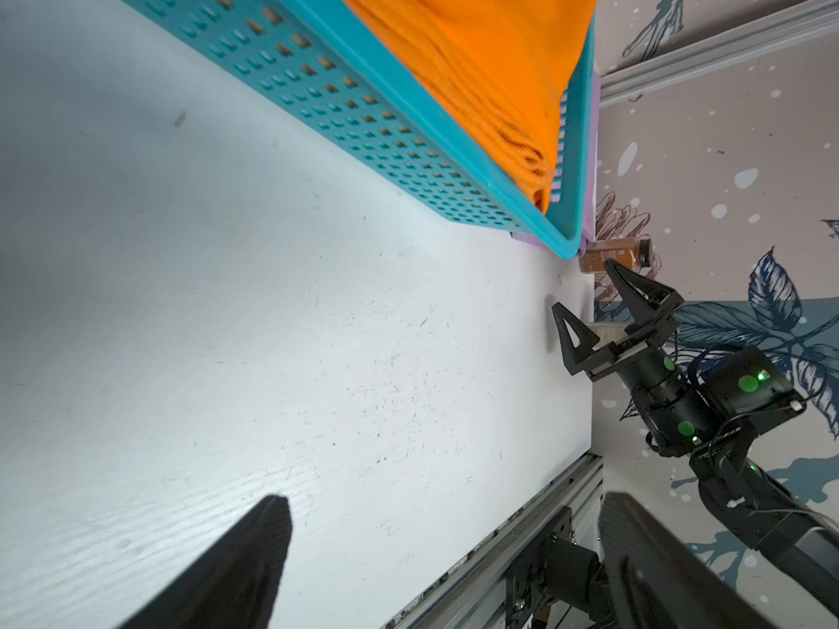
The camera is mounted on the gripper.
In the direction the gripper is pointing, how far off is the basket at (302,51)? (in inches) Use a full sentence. The approach-axis offset between the TCP and the basket at (302,51) is 3.9 inches.
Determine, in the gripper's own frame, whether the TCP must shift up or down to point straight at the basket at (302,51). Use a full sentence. For pointing at the basket at (302,51), the required vertical shift in the end effector's frame is up.
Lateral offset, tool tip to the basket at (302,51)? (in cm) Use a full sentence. The arm's lateral step to align the jaws with the basket at (302,51) is 5.6 centimetres left.
